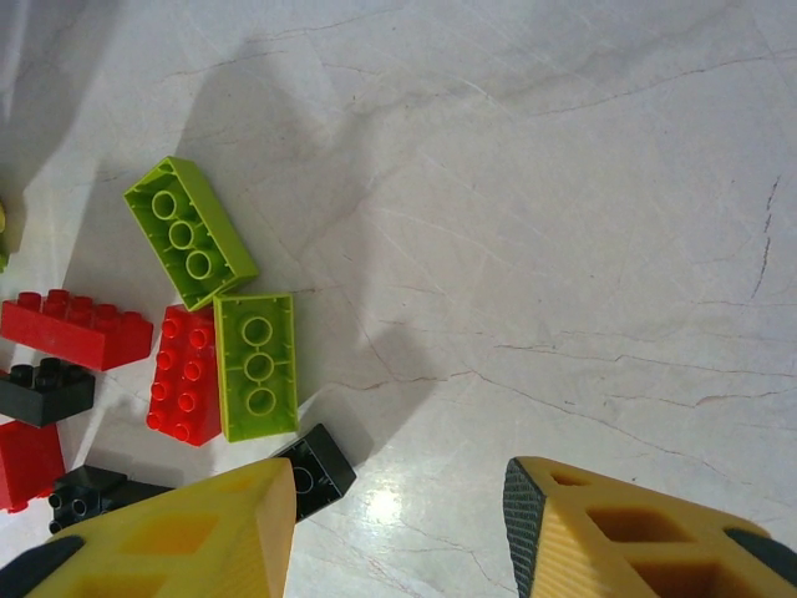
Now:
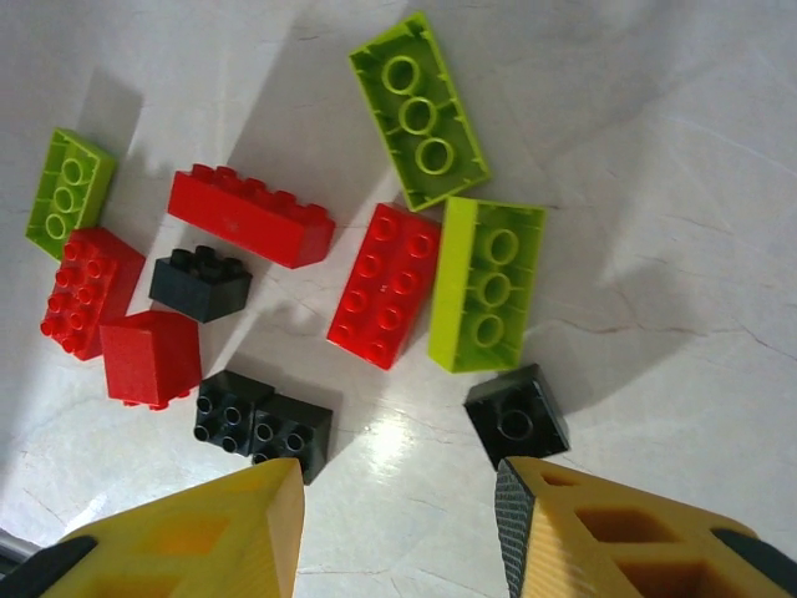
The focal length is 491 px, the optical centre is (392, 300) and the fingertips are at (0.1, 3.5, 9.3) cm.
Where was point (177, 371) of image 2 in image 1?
[33, 473]
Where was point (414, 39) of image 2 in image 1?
[170, 177]
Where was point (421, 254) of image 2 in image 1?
[201, 345]
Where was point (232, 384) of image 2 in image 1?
[91, 477]
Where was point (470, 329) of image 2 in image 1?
[243, 403]
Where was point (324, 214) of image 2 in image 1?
[140, 319]
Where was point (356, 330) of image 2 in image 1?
[167, 416]
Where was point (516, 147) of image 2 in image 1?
[273, 246]
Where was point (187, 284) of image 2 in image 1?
[19, 395]
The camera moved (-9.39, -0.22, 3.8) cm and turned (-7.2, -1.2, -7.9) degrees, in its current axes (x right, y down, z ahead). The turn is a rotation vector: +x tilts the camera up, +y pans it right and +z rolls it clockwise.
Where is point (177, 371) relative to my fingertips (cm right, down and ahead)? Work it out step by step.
Match in image 1: (33, 473)
Lens distortion: small
With the camera's turn undone = (33, 473) rotated by (7.2, 1.2, 7.9) degrees = (43, 357)
Shift in x = 43 - 177 = -134 px
Pixels from centre = 43 - 392 = -349 px
Depth = (focal length * move right - pixels from centre * move ahead) / shift = (491 * (-9.39) - (-349) * 3.8) / (-134) = (-4610.49 - (-1326.2)) / (-134) = -3284.29 / (-134) = 24.5 cm
Right of the camera = (x - centre x) * depth / focal length = (177 - 392) * 24.5 / 491 = -10.7 cm
Down from the camera = (y - centre y) * depth / focal length = (371 - 300) * 24.5 / 491 = 3.5 cm
Offset = (right, down, depth) - fingertips = (-10.7, 3.5, 24.5) - (0.1, 3.5, 9.3) = (-10.8, 0.0, 15.2) cm
Between the fingers? no
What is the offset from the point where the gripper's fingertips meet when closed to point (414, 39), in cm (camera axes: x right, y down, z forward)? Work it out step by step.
Match in image 1: (170, 177)
Lens distortion: small
With the camera's turn undone = (170, 177) rotated by (7.2, 1.2, 7.9) degrees = (197, 80)
Shift in x = 197 - 414 = -217 px
Pixels from centre = 197 - 392 = -195 px
Depth = (focal length * move right - pixels from centre * move ahead) / shift = (491 * (-9.39) - (-195) * 3.8) / (-217) = (-4610.49 - (-741)) / (-217) = -3869.49 / (-217) = 17.8 cm
Right of the camera = (x - centre x) * depth / focal length = (414 - 392) * 17.8 / 491 = 0.8 cm
Down from the camera = (y - centre y) * depth / focal length = (39 - 300) * 17.8 / 491 = -9.5 cm
Offset = (right, down, depth) - fingertips = (0.8, -9.5, 17.8) - (0.1, 3.5, 9.3) = (0.7, -13.0, 8.5) cm
Between the fingers? no
